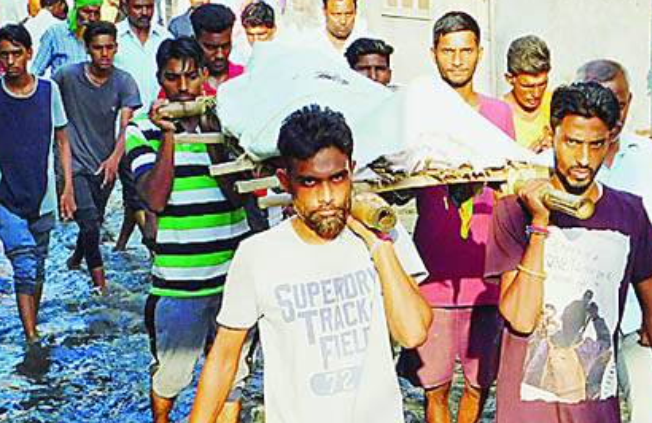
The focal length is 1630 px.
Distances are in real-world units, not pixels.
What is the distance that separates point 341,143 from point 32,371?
16.5 ft

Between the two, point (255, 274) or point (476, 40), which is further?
point (476, 40)

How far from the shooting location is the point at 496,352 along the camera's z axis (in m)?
7.15

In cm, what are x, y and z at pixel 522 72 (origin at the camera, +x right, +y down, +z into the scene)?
(83, -59, 688)

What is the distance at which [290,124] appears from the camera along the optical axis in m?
4.82

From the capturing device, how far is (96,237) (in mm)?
11267

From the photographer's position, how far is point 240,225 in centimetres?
757

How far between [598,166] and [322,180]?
34.0 inches

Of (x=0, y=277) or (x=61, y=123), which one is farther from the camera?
(x=0, y=277)

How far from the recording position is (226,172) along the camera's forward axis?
19.9 ft

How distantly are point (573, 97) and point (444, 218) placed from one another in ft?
7.09

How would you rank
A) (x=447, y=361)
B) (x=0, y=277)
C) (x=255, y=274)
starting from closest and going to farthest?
(x=255, y=274) < (x=447, y=361) < (x=0, y=277)

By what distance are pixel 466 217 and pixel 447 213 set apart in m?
0.09

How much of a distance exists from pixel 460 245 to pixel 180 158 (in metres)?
1.33

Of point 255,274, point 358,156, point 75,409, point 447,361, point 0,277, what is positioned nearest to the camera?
point 255,274

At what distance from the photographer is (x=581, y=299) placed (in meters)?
5.07

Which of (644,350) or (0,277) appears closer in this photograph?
(644,350)

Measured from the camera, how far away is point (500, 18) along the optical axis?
54.3 ft

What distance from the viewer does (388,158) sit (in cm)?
580

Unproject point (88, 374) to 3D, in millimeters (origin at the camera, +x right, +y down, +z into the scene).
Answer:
(-1351, 928, 9305)

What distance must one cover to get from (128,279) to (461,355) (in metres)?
4.86

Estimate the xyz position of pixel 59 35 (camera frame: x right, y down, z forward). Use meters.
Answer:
(-2.00, -1.31, 12.43)

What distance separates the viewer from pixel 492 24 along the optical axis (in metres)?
16.8
